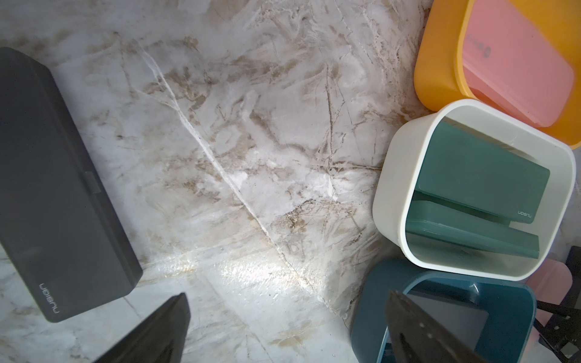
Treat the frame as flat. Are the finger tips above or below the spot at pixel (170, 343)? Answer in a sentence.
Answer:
In the frame, the finger tips are above the spot at pixel (170, 343).
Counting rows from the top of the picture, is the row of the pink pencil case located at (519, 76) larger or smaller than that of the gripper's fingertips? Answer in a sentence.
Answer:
The row number is smaller for the pink pencil case located at (519, 76).
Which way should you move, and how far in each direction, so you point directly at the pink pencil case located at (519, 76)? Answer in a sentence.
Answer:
Jog 268 millimetres right and 91 millimetres up.
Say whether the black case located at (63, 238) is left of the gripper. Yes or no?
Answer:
yes
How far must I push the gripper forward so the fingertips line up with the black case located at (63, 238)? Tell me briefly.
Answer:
About 68 millimetres, forward only.
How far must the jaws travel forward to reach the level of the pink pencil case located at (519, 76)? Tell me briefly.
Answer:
Looks like 203 millimetres.
